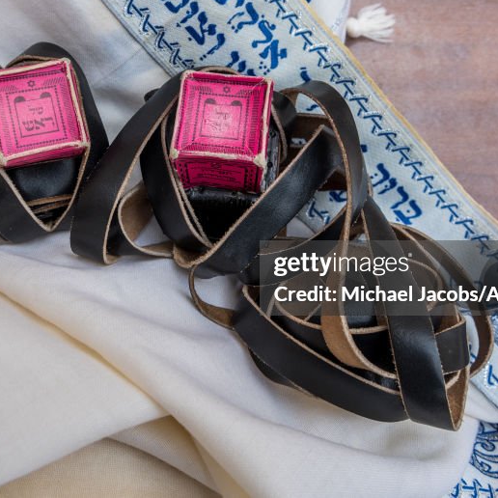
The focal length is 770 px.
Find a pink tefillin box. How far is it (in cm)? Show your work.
Location: (221, 130)
Opposite edges: (216, 186), (228, 74)
Span in the image = √((228 - 216)² + (186 - 74)²) = 113 px
True span ≈ 5.8 cm
Distance = focal length · true span / span in the image = 770 · 5.8 / 113 = 39.5 cm
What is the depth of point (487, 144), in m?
0.512
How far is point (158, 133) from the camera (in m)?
0.409
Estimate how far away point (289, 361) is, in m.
0.390
